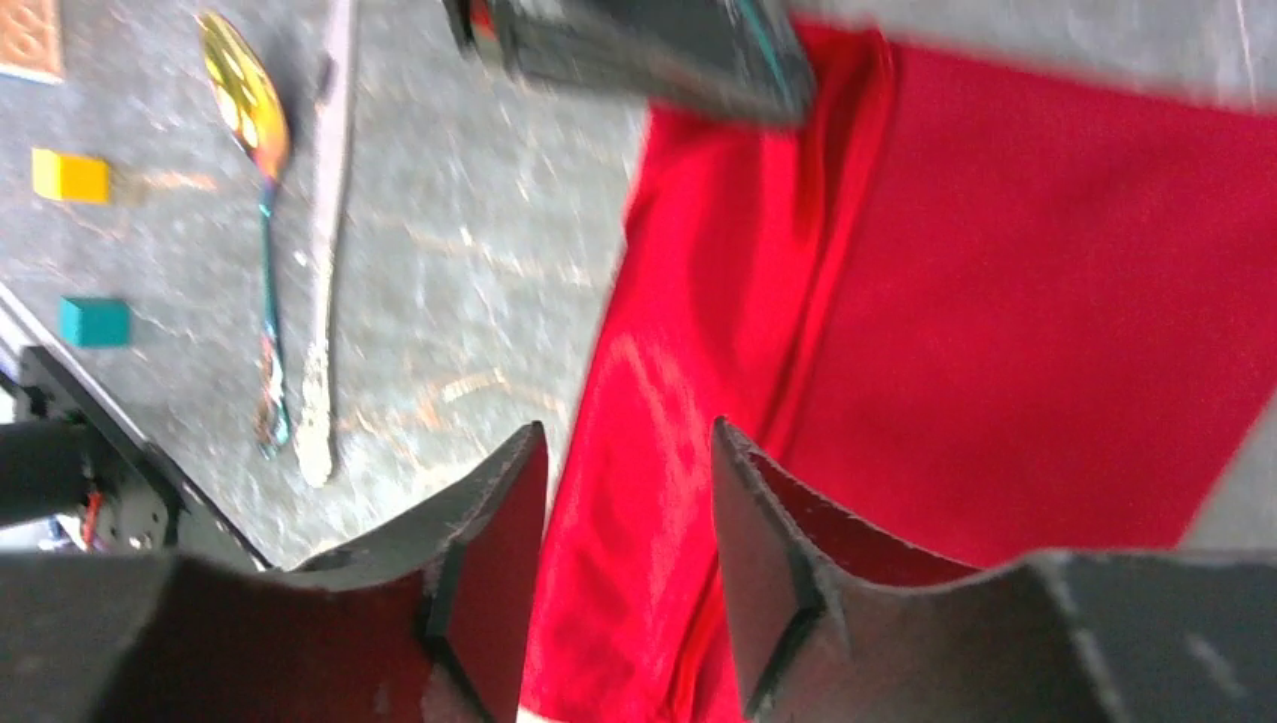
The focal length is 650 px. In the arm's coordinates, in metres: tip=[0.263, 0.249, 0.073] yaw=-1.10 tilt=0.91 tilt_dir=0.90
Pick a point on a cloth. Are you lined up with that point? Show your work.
Cloth: pixel (946, 282)
Where the gripper would land, going straight down: (727, 402)
Error right in the image ≈ 0.062 m
Error up in the image ≈ 0.037 m
Image right, in the arm's axes = (cos(yaw), sin(yaw)) = (cos(-1.10), sin(-1.10)) = (0.454, -0.891)
Image up, in the arm's axes = (-sin(yaw), cos(yaw)) = (0.891, 0.454)
Move = error right × image right + error up × image up = 0.062 × (0.454, -0.891) + 0.037 × (0.891, 0.454) = (0.061, -0.038) m
Target = tip + move = (0.263, 0.249) + (0.061, -0.038) = (0.324, 0.211) m
Distance to move = √(0.061² + (-0.038)²) = 0.072 m
Lined up (within 0.02 m)? 0.072 ≥ 0.02, so no
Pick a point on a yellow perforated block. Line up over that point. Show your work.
Yellow perforated block: pixel (68, 176)
Where the gripper would land, going straight down: (727, 402)
Error right in the image ≈ -0.401 m
Error up in the image ≈ 0.108 m
Image right, in the arm's axes = (cos(yaw), sin(yaw)) = (cos(-1.10), sin(-1.10)) = (0.454, -0.891)
Image up, in the arm's axes = (-sin(yaw), cos(yaw)) = (0.891, 0.454)
Move = error right × image right + error up × image up = -0.401 × (0.454, -0.891) + 0.108 × (0.891, 0.454) = (-0.086, 0.406) m
Target = tip + move = (0.263, 0.249) + (-0.086, 0.406) = (0.177, 0.655) m
Distance to move = √((-0.086)² + 0.406²) = 0.415 m
Already lined up (within 0.02 m)? 0.415 ≥ 0.02, so no
